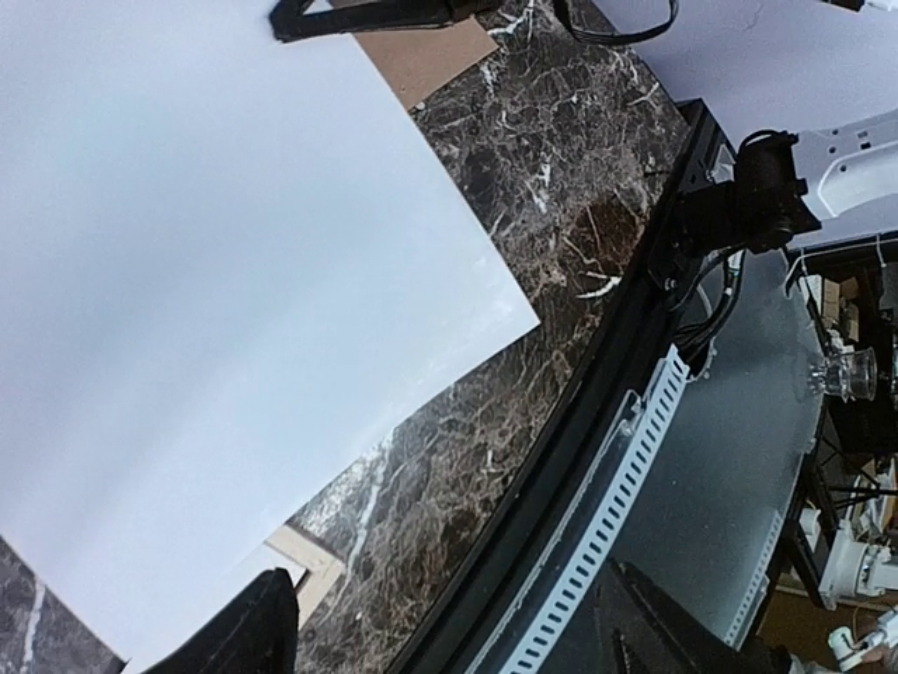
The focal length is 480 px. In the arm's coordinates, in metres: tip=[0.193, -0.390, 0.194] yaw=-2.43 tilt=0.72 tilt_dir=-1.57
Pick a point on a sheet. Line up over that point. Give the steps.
Sheet: pixel (250, 273)
Where the gripper would land: (286, 473)
Error right in the picture ≈ -0.020 m
Error up in the picture ≈ 0.106 m
Picture right, in the arm's axes = (cos(yaw), sin(yaw)) = (cos(-2.43), sin(-2.43)) = (-0.757, -0.653)
Picture up, in the arm's axes = (-sin(yaw), cos(yaw)) = (0.653, -0.757)
Move = error right * picture right + error up * picture up = -0.020 * (-0.757, -0.653) + 0.106 * (0.653, -0.757) = (0.084, -0.067) m
Target = tip + move = (0.193, -0.390) + (0.084, -0.067) = (0.277, -0.457) m
Distance to move = sqrt(0.084^2 + (-0.067)^2) = 0.107 m
Lined up already (within 0.02 m)? 0.107 >= 0.02, so no
